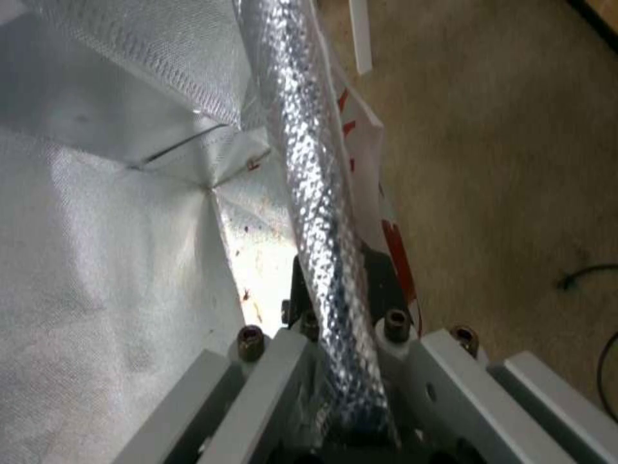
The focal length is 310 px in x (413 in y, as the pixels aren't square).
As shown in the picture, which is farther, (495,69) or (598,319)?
(495,69)

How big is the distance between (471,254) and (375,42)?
0.652 m

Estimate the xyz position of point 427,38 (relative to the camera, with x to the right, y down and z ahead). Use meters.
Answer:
(0.378, -0.477, 1.021)

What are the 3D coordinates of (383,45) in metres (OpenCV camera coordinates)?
(0.246, -0.483, 1.074)

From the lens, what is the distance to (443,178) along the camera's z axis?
2.819 feet

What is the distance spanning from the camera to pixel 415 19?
3.478 ft

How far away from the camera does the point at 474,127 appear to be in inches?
34.48

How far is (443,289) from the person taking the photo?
2.513ft

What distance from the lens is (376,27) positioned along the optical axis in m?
1.111

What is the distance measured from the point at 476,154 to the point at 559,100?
233mm

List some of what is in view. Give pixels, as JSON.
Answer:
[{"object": "bag", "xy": [116, 245]}]

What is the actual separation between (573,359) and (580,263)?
0.165 meters

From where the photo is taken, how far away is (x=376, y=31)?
43.56 inches

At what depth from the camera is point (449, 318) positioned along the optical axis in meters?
0.738

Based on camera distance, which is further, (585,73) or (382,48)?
(382,48)

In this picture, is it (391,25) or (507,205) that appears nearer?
(507,205)

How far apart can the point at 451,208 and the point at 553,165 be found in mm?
251

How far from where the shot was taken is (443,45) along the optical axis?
3.256 ft
